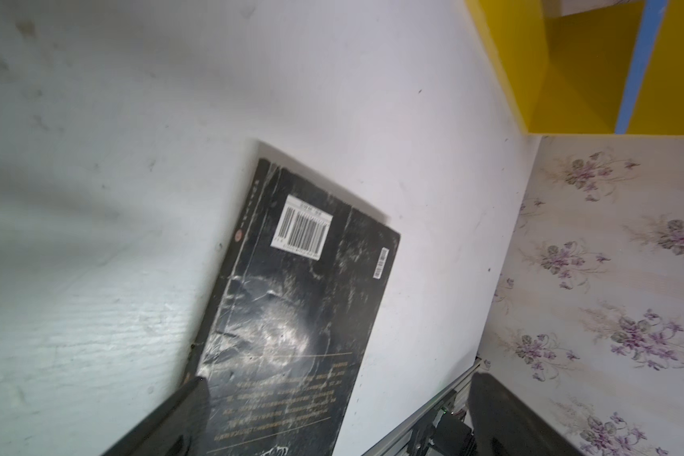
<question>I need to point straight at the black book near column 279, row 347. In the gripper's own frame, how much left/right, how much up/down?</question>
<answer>3.9 cm to the left, 5.0 cm down</answer>
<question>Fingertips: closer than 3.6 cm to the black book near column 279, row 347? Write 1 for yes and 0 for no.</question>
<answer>0</answer>
